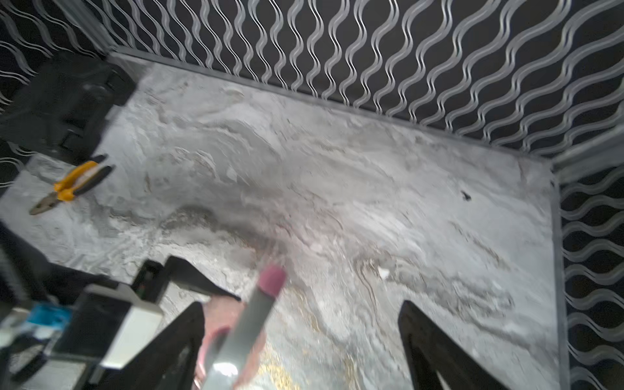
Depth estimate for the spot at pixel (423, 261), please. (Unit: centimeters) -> around 40.8 centimeters
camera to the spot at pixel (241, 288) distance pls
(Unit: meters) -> around 0.403 meters
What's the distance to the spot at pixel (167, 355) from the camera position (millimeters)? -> around 72 millimeters
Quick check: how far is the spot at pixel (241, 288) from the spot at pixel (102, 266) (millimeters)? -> around 276 millimeters
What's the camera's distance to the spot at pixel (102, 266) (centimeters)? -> around 42.1 centimeters
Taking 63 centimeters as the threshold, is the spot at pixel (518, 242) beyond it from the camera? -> no
